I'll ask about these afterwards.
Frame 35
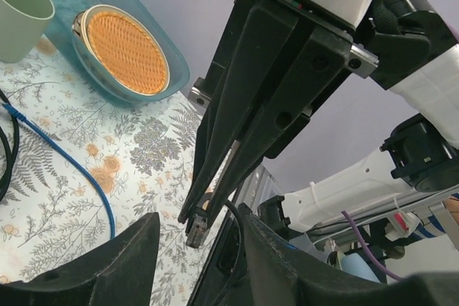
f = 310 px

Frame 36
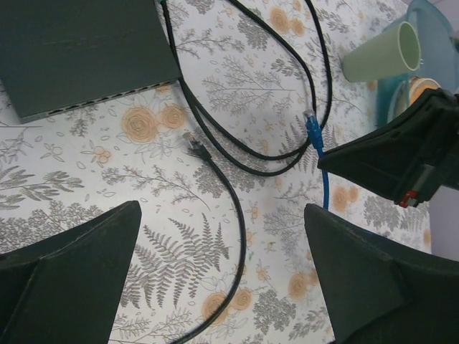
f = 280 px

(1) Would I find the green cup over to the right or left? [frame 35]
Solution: left
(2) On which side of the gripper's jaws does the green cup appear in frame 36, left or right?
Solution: right
